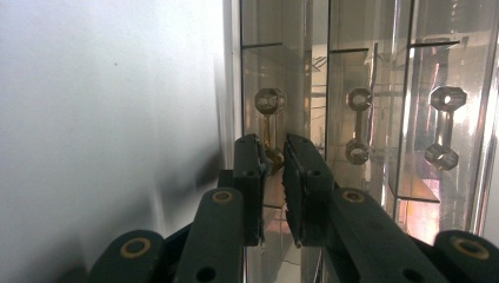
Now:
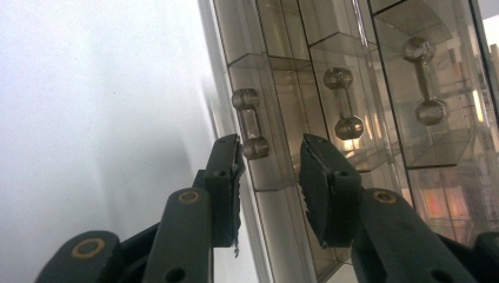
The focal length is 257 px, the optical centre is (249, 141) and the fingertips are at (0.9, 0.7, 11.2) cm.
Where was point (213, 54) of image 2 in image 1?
[227, 31]
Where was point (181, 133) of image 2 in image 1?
[189, 131]
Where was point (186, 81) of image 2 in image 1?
[200, 60]
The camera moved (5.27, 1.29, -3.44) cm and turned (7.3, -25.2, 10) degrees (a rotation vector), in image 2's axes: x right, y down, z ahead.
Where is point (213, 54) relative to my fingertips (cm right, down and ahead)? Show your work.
Match in image 1: (227, 31)
Lens distortion: small
Without the rotation = (227, 31) rotated by (-7.3, 25.2, -10) degrees = (325, 60)
Shift in x = 325 − 213 = 112 px
Pixels from centre = 325 − 249 = 76 px
Depth = (focal length × move right − pixels from centre × move ahead) / shift = (257 × 5.27 − 76 × (-3.44)) / 112 = (1354.39 − (-261.44)) / 112 = 1615.83 / 112 = 14.4 cm
Right of the camera = (x − centre x) × depth / focal length = (213 − 249) × 14.4 / 257 = -2.0 cm
Down from the camera = (y − centre y) × depth / focal length = (54 − 141) × 14.4 / 257 = -4.9 cm
From the fingertips = (right, down, depth) − fingertips = (-2.0, -4.9, 14.4) − (0.9, 0.7, 11.2) = (-2.9, -5.6, 3.2) cm
Would the fingertips close on that exact spot? no
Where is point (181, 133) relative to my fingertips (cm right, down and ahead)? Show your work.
Match in image 1: (189, 131)
Lens distortion: small
Without the rotation = (189, 131) rotated by (-7.3, 25.2, -10) degrees = (306, 165)
Shift in x = 306 − 181 = 125 px
Pixels from centre = 306 − 249 = 57 px
Depth = (focal length × move right − pixels from centre × move ahead) / shift = (257 × 5.27 − 57 × (-3.44)) / 125 = (1354.39 − (-196.08)) / 125 = 1550.47 / 125 = 12.4 cm
Right of the camera = (x − centre x) × depth / focal length = (181 − 249) × 12.4 / 257 = -3.3 cm
Down from the camera = (y − centre y) × depth / focal length = (133 − 141) × 12.4 / 257 = -0.4 cm
From the fingertips = (right, down, depth) − fingertips = (-3.3, -0.4, 12.4) − (0.9, 0.7, 11.2) = (-4.2, -1.1, 1.2) cm
Would the fingertips close on that exact spot? maybe
